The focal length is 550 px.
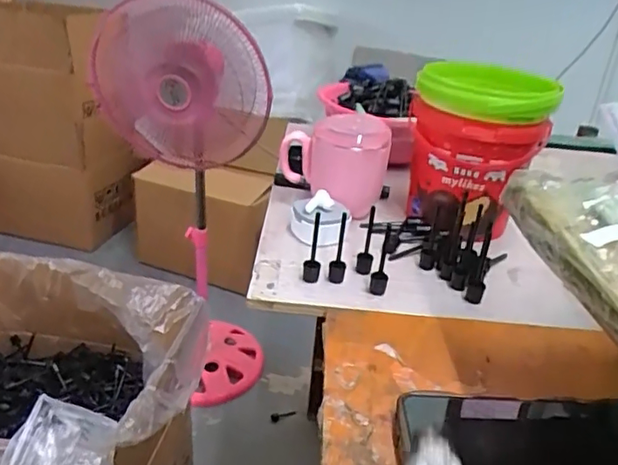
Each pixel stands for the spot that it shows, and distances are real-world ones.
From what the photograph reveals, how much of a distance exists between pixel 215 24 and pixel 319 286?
2.214ft

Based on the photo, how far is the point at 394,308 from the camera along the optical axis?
445 mm

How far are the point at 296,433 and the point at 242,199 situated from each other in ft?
2.068

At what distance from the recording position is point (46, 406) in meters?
0.588

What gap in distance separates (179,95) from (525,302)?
0.735m

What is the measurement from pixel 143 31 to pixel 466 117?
0.718 meters

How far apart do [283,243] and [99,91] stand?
0.718m

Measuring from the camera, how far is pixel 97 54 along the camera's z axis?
102.5 cm

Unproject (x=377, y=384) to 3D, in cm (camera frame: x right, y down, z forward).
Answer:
(4.5, 10.0, 36.4)

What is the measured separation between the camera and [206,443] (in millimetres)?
1169

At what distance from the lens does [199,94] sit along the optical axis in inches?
38.58

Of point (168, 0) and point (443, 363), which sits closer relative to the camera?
point (443, 363)

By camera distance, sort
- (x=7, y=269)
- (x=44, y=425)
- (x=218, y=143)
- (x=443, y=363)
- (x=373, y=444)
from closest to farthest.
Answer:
(x=373, y=444), (x=443, y=363), (x=44, y=425), (x=7, y=269), (x=218, y=143)

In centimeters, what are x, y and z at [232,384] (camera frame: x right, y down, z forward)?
(-18.2, 36.1, 131.3)

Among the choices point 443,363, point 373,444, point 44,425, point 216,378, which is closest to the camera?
point 373,444

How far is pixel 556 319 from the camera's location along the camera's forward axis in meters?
0.449

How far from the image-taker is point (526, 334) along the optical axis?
0.423 m

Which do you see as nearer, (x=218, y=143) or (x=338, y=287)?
(x=338, y=287)

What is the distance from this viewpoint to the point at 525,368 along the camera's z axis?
0.383m

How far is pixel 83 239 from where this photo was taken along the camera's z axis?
1.739 m

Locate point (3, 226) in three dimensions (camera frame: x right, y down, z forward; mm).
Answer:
(-1071, -20, 1927)

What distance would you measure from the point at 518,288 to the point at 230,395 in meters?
0.950

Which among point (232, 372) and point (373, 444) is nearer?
point (373, 444)
